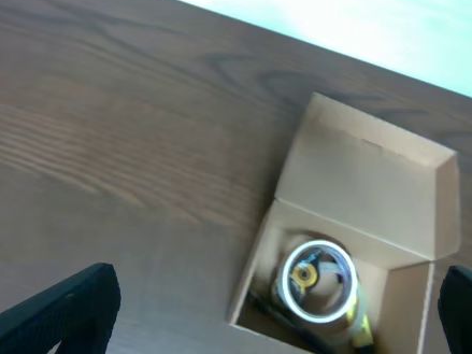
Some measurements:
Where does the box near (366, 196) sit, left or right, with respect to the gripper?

right

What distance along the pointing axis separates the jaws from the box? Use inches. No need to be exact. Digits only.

11

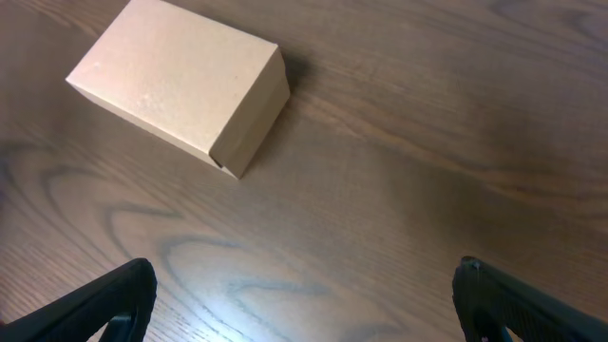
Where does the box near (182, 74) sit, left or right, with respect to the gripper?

left

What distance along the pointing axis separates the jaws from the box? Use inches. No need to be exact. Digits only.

10

